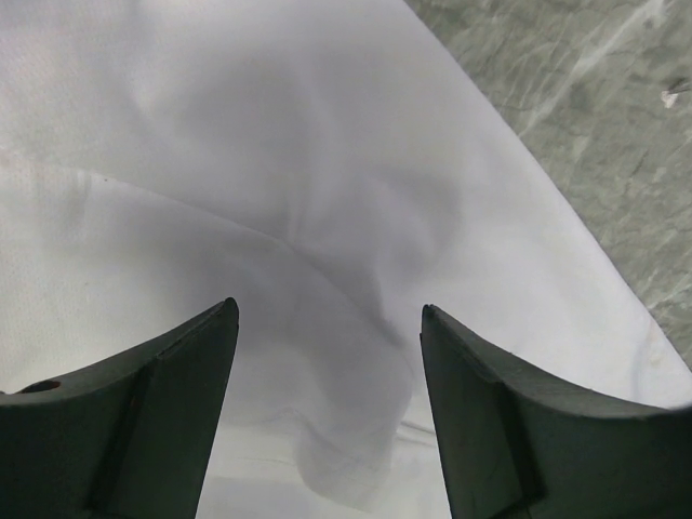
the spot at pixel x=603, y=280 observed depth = 22.2 cm
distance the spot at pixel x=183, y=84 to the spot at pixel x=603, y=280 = 21.8 cm
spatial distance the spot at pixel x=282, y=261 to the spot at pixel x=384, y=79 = 7.5 cm
